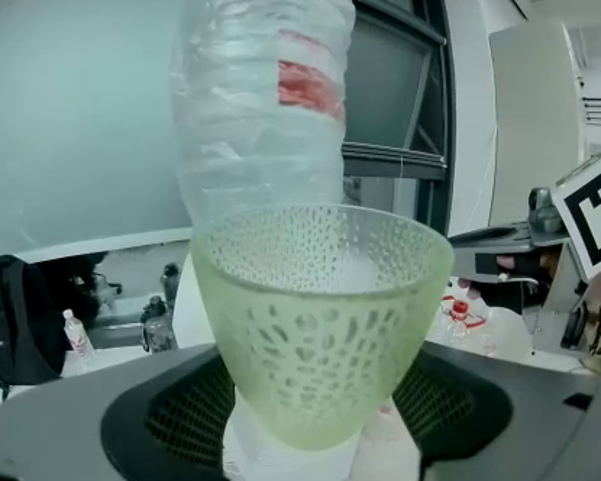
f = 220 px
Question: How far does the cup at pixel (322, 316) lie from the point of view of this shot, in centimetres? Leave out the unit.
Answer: 4.3

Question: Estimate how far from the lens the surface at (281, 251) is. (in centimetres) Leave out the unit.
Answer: 10.0

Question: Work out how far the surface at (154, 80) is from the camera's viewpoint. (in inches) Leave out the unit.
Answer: 22.8

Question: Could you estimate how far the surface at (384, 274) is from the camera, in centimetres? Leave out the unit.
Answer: 9.2

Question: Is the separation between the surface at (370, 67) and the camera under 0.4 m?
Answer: no

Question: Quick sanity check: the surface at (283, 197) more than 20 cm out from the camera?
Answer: yes

